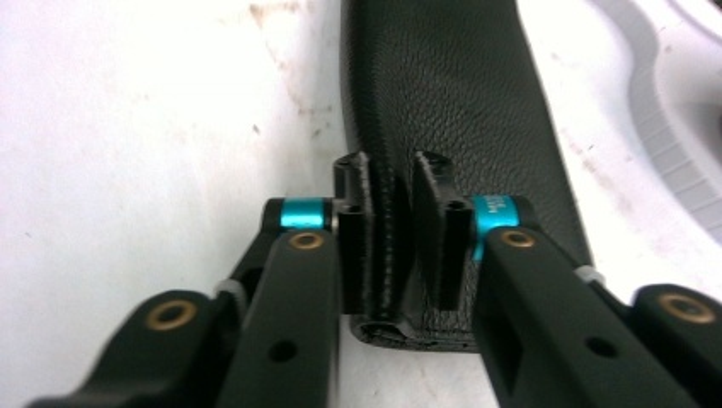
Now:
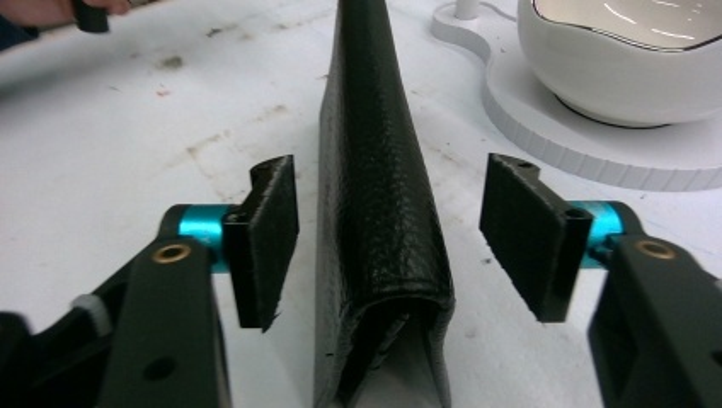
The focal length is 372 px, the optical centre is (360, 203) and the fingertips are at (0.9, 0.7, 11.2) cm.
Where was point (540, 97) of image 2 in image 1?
[708, 130]
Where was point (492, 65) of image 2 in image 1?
[660, 65]
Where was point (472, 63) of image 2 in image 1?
[622, 48]
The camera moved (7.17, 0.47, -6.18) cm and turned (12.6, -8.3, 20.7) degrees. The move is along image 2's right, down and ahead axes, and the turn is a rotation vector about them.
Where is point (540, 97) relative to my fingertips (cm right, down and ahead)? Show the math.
In image 1: (708, 130)
Lens distortion: small
With the camera's turn undone = (708, 130) rotated by (-12.6, 8.3, -20.7) degrees = (757, 68)
Disparity in x = 757 - 540 = 217 px
Pixels from centre = 757 - 360 = 397 px
Depth = (focal length * move right - pixels from centre * move ahead) / disparity = (372 * 7.17 - 397 * (-6.18)) / 217 = (2667.24 - (-2453.46)) / 217 = 5120.7 / 217 = 23.6 cm
Right of the camera = (x - centre x) * depth / focal length = (540 - 360) * 23.6 / 372 = 11.4 cm
Down from the camera = (y - centre y) * depth / focal length = (97 - 203) * 23.6 / 372 = -6.7 cm
Offset = (right, down, depth) - fingertips = (11.4, -6.7, 23.6) - (0.9, 0.7, 11.2) = (10.5, -7.4, 12.4) cm
Between the fingers? no
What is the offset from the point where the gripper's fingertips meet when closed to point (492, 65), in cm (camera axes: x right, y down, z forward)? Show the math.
In image 1: (660, 65)
Lens distortion: small
With the camera's turn undone = (660, 65) rotated by (-12.6, 8.3, -20.7) degrees = (667, 33)
Disparity in x = 667 - 492 = 175 px
Pixels from centre = 667 - 360 = 307 px
Depth = (focal length * move right - pixels from centre * move ahead) / disparity = (372 * 7.17 - 307 * (-6.18)) / 175 = (2667.24 - (-1897.26)) / 175 = 4564.5 / 175 = 26.1 cm
Right of the camera: about 9.4 cm
Down from the camera: about -9.8 cm
Offset = (right, down, depth) - fingertips = (9.4, -9.8, 26.1) - (0.9, 0.7, 11.2) = (8.5, -10.5, 14.9) cm
Between the fingers? no
